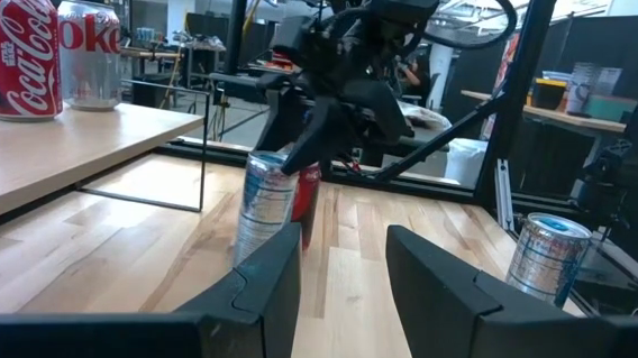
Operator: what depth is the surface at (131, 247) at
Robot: About 43.3cm.
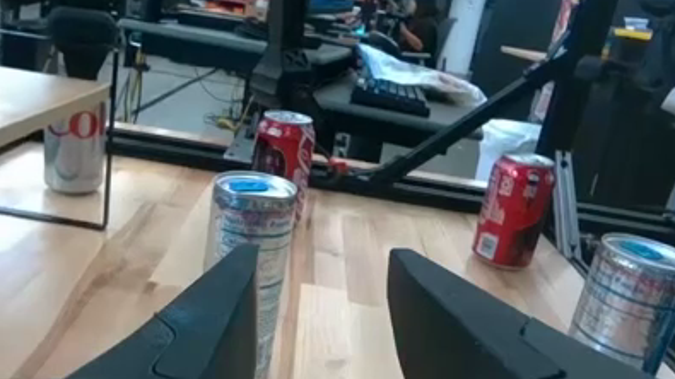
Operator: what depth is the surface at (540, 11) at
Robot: About 401.8cm.
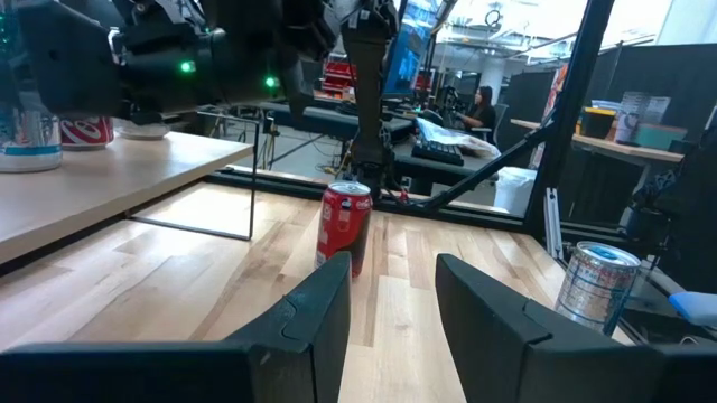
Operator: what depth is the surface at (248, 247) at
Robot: About 53.2cm.
